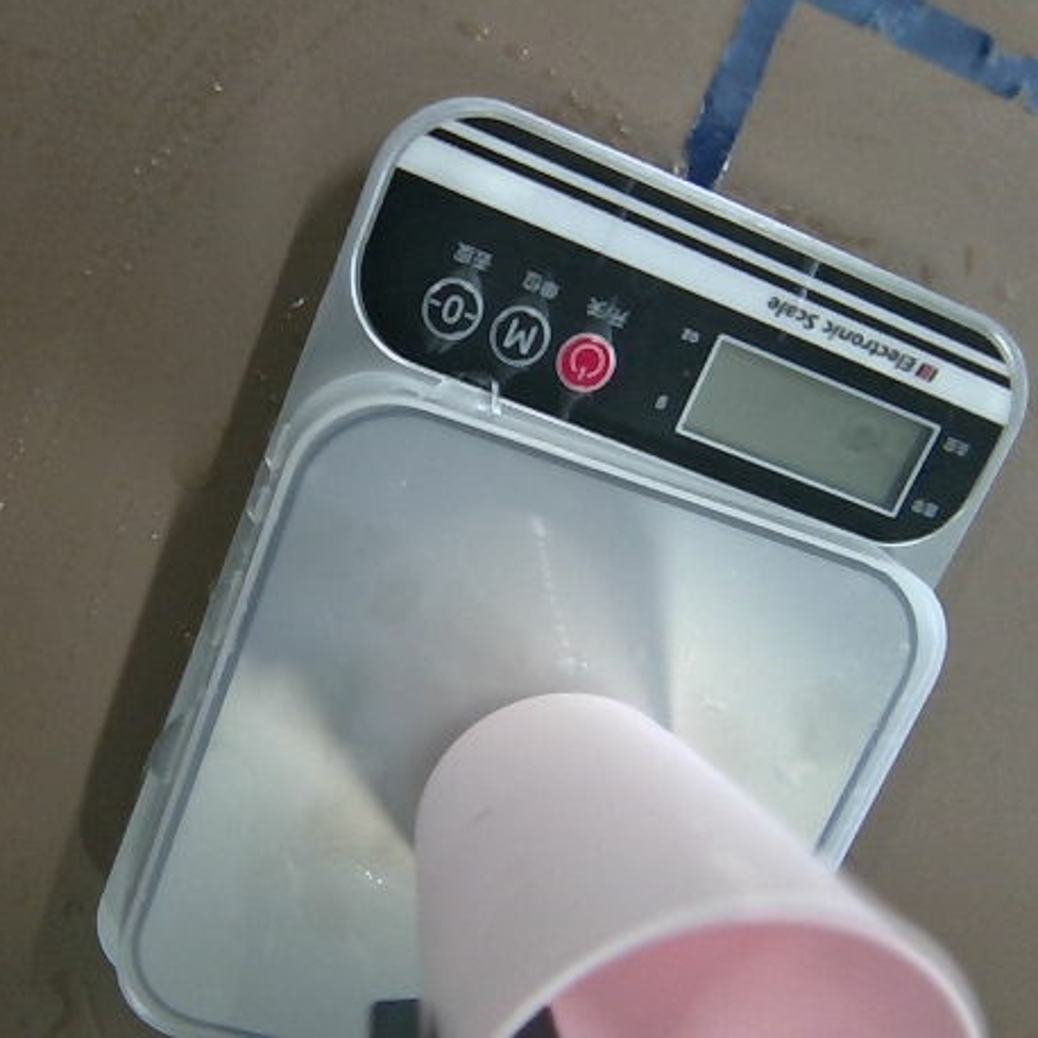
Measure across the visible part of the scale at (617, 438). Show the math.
Real span ~ 15.0 cm
Opposite edges: (239, 532), (884, 775)
Span in the image = sqrt((884 - 239)**2 + (775 - 532)**2) = 689 px
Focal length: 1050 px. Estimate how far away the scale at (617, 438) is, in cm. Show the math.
Depth = focal length * real span / span in the image = 1050 * 15.0 / 689 = 22.9 cm
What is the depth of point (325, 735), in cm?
21.5
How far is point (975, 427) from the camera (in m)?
0.223
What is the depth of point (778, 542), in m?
0.213
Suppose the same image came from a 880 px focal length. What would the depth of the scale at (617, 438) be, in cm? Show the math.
Depth = focal length * real span / span in the image = 880 * 15.0 / 689 = 19.2 cm
